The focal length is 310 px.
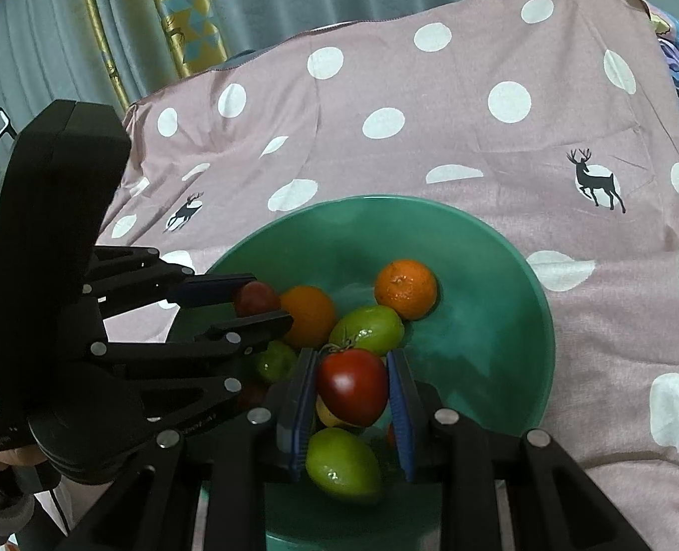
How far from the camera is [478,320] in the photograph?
18.2 cm

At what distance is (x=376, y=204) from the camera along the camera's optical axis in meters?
0.206

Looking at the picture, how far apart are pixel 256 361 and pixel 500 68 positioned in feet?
1.634

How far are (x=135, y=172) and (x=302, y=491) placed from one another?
78.3 cm

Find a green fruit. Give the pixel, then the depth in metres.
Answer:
(344, 461), 0.131 metres

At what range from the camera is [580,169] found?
0.948 feet

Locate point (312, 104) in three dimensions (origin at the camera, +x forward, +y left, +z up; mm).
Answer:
(490, 51, 306)

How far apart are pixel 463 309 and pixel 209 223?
0.344 m

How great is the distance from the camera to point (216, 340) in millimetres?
131

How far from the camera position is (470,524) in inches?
1.50

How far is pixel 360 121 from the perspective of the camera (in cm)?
45.9

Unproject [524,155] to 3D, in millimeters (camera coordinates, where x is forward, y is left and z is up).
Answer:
(331, -244, 162)

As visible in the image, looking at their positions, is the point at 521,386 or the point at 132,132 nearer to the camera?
the point at 521,386

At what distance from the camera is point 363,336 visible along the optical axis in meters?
0.186

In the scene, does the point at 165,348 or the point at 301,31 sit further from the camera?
the point at 301,31

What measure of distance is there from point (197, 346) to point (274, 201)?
0.987 ft

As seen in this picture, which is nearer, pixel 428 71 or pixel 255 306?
pixel 255 306

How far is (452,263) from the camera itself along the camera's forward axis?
0.627ft
